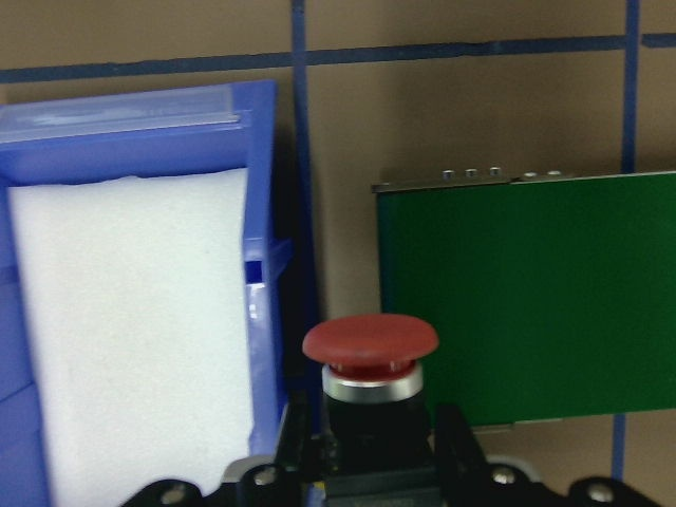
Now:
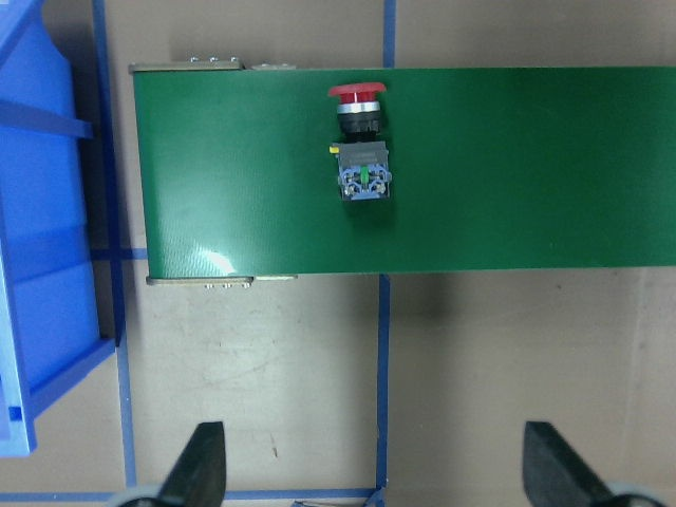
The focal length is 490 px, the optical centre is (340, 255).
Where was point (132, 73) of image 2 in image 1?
[376, 193]
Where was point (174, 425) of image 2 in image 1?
out of view
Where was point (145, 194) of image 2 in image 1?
hidden
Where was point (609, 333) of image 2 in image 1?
out of view
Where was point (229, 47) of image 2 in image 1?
[446, 143]
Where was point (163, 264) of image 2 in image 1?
hidden
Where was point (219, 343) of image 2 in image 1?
hidden
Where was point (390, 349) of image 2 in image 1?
[625, 474]
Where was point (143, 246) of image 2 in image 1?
hidden
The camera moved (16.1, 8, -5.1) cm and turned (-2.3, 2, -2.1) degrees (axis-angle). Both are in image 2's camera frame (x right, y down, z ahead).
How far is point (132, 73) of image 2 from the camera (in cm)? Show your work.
Same point in image 1: (376, 193)
Lens distortion: small
Corrected for the turn = (376, 193) rotated by (2.3, -2, 2.1) degrees = (362, 174)
Parallax in x = 362 - 132 = 230 px
Pixels from centre = 362 - 340 = 22 px
Depth = (focal length * move right - pixels from centre * move ahead) / parallax = (490 * 16.1 - 22 * (-5.1)) / 230 = (7889 - (-112.2)) / 230 = 8001.2 / 230 = 34.8 cm
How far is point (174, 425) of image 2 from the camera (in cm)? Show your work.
Same point in image 1: out of view, so can't triangulate
Depth: about 45.9 cm
